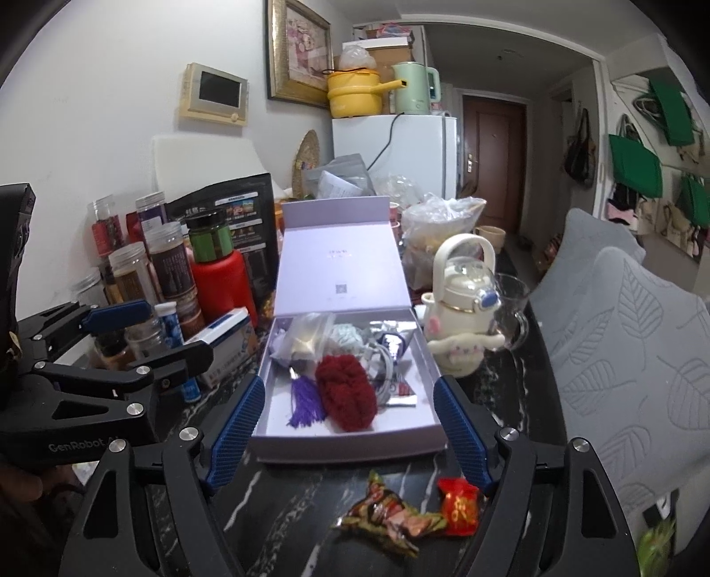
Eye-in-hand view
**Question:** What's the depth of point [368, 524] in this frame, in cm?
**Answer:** 17.7 cm.

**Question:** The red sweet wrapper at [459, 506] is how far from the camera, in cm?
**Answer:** 18.9 cm.

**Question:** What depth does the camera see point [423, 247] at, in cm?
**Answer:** 54.6 cm.

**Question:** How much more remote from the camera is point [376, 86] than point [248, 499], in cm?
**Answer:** 57.0 cm.

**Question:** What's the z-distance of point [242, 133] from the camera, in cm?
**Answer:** 63.7 cm.

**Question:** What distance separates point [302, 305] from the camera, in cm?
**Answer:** 44.0 cm.

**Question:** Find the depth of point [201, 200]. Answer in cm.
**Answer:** 44.9 cm.

